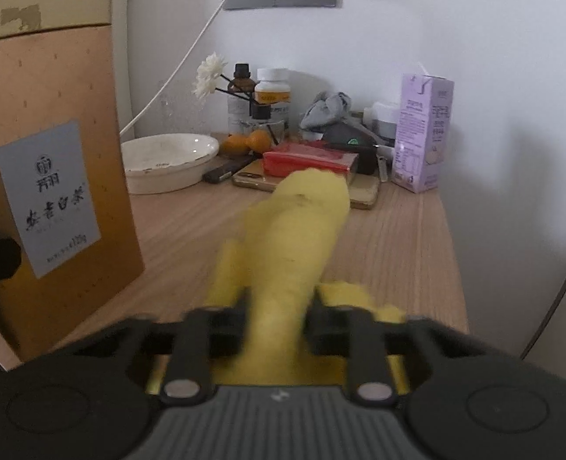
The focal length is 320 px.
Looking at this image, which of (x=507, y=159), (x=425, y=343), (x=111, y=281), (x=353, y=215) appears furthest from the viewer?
(x=507, y=159)

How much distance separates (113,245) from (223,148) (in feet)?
0.806

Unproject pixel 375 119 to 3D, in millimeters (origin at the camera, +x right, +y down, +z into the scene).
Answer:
(118, -139, 394)

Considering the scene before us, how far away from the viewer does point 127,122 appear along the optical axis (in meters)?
0.535

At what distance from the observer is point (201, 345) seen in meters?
0.071

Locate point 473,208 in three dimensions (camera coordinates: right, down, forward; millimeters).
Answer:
(287, -29, 439)

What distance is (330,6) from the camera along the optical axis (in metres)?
0.373

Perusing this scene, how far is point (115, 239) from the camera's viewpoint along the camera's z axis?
17.1 cm

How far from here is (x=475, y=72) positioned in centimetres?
35.1

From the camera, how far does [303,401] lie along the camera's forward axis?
0.183 ft

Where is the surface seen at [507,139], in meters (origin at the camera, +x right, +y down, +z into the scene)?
(0.315, -0.123, 0.374)

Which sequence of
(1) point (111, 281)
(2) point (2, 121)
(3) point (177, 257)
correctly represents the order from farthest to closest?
(3) point (177, 257)
(1) point (111, 281)
(2) point (2, 121)

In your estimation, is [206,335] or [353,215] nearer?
[206,335]

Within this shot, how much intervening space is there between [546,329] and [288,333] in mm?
626

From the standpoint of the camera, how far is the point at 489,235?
44.7 cm

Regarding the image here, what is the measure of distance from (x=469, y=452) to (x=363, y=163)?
0.333m

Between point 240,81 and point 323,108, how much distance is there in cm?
13.7

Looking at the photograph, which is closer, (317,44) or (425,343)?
(425,343)

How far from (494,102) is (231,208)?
0.375 meters

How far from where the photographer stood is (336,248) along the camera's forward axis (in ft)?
0.773

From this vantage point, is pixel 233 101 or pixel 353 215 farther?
pixel 233 101

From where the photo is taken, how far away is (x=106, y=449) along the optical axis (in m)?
0.038

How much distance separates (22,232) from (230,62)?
16.97 inches
